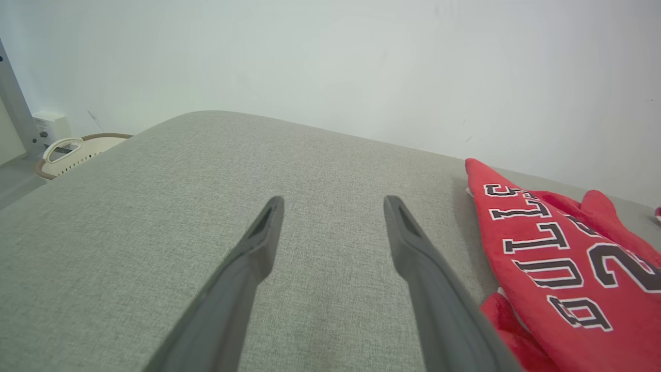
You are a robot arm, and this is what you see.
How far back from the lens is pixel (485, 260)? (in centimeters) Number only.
22.8
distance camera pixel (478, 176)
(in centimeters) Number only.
27.7
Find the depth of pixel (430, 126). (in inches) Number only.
23.6
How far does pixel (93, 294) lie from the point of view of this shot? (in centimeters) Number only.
15.5
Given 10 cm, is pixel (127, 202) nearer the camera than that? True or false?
False.
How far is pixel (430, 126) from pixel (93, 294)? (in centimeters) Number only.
64.0
